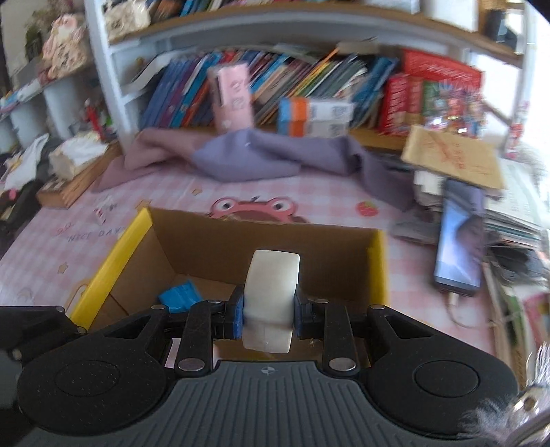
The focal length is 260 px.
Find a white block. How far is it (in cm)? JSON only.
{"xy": [272, 303], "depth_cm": 11.2}
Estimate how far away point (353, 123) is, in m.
0.509
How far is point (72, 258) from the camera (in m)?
0.364
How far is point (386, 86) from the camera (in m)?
0.440
